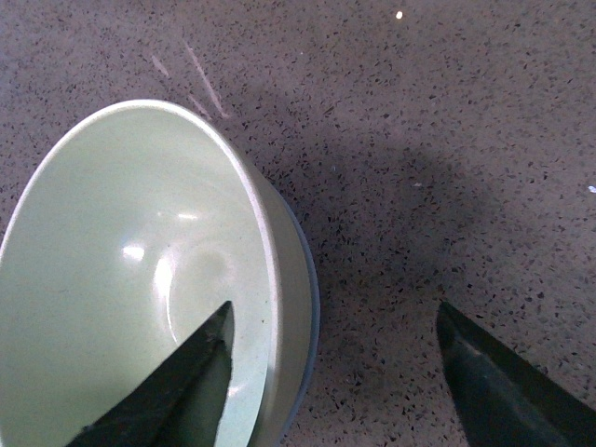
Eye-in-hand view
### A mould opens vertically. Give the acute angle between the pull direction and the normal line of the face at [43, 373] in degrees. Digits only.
72

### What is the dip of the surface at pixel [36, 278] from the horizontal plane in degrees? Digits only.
71

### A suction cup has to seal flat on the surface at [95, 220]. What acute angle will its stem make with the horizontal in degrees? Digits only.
18

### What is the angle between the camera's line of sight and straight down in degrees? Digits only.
19

